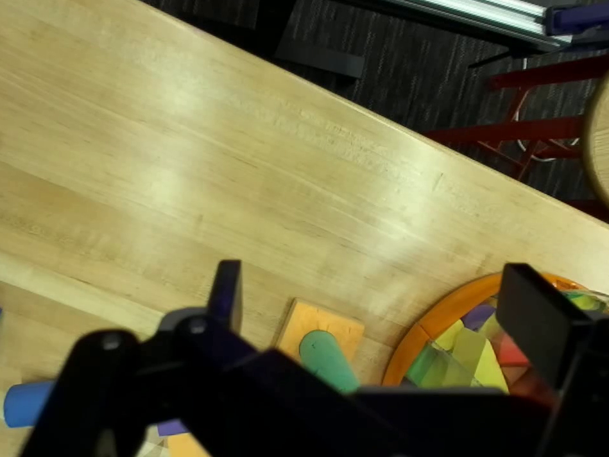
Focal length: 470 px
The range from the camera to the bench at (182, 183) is 444 millimeters.
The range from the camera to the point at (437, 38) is 1429 millimeters.
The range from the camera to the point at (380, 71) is 1419 millimeters.
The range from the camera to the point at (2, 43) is 404 millimeters.
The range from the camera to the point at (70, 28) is 410 millimeters.
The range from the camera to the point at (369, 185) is 470 millimeters.
